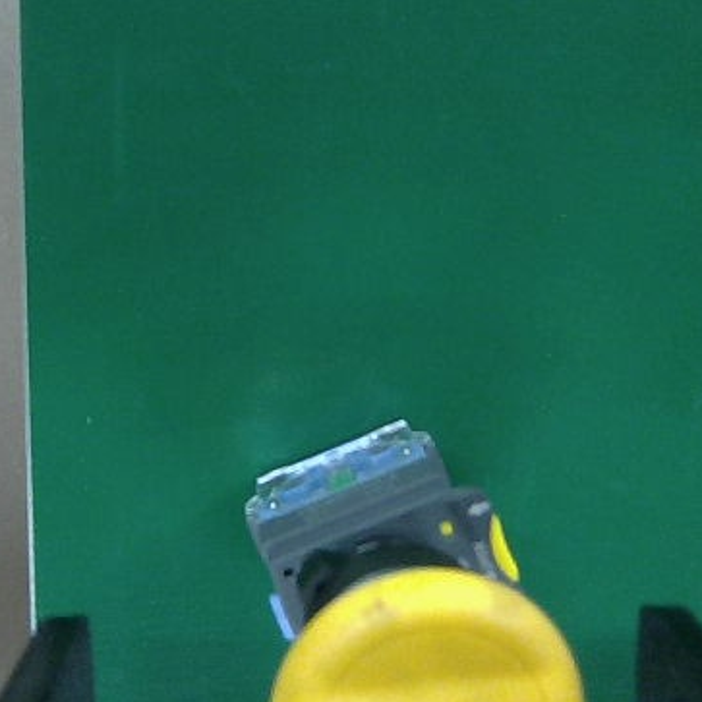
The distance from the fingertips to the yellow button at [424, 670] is 1.0 inches.
